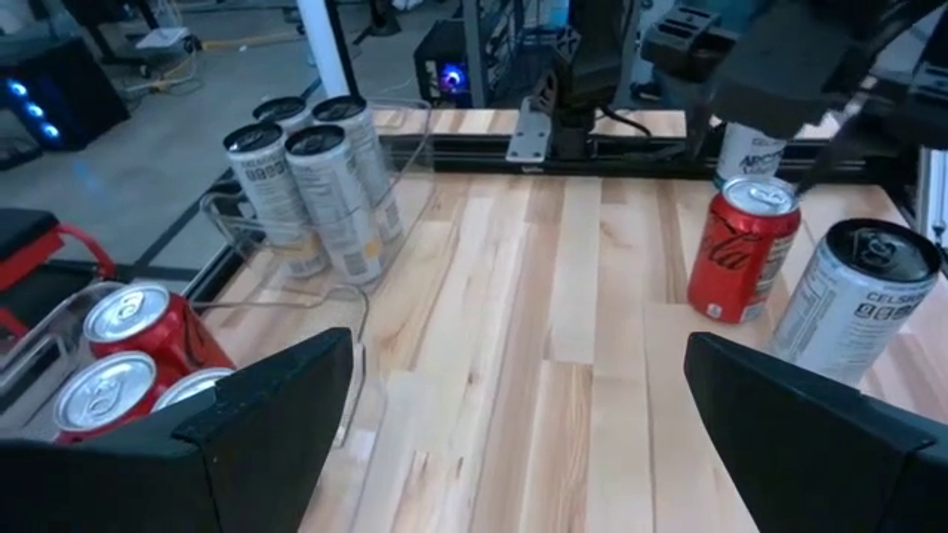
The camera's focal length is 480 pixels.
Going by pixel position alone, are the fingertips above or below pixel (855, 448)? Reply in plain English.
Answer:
In the camera image, the fingertips are above pixel (855, 448).
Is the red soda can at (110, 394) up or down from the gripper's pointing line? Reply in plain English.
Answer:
For pointing at the red soda can at (110, 394), the required vertical shift in the end effector's frame is down.
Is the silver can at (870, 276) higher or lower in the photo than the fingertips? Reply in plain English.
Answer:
In the photo, the silver can at (870, 276) appears higher than the fingertips.
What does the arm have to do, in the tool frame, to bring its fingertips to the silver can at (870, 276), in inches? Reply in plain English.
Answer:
In the gripper's frame, the offset from the fingertips to the silver can at (870, 276) is 8.0 inches right, 1.4 inches down and 5.8 inches forward.
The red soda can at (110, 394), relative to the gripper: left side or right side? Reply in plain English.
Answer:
Relative to the end effector, the red soda can at (110, 394) falls on the left.
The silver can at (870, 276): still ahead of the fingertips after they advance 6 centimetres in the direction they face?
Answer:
Yes
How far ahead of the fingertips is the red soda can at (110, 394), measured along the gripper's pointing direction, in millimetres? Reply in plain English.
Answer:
To be level with the red soda can at (110, 394), the gripper must still advance 140 millimetres.
